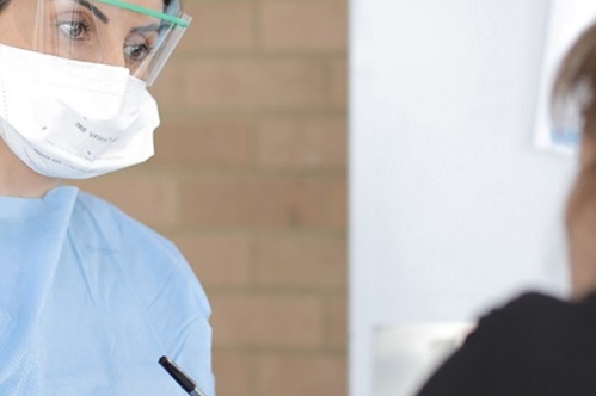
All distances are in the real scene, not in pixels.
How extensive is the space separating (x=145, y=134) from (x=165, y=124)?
0.68 m

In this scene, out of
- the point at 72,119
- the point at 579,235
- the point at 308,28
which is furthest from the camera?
the point at 308,28

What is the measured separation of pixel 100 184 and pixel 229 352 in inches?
14.4

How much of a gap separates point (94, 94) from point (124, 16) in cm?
9

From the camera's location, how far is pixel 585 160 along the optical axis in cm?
74

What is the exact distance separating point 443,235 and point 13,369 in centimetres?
55

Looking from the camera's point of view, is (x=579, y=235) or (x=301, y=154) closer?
(x=579, y=235)

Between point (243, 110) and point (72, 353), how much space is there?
826 millimetres

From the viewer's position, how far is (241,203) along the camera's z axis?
2065mm

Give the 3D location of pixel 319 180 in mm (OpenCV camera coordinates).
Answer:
(35, -28, 2023)

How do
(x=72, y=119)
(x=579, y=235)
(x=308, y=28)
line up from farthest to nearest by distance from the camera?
(x=308, y=28)
(x=72, y=119)
(x=579, y=235)

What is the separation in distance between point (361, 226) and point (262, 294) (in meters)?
0.55

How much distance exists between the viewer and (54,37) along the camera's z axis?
4.42 feet

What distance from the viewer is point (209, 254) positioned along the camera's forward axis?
2.08 metres

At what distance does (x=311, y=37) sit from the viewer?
2.03 metres

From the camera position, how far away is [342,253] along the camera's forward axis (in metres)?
2.01

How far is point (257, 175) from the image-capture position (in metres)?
2.06

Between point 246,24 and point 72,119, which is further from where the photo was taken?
point 246,24

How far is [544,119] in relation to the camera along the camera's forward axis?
4.92 ft

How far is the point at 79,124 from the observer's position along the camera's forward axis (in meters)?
1.35

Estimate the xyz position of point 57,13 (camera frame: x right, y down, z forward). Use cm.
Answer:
(-25, -19, 134)

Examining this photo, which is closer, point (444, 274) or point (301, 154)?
point (444, 274)

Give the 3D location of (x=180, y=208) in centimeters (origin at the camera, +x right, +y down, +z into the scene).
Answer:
(-19, 2, 211)
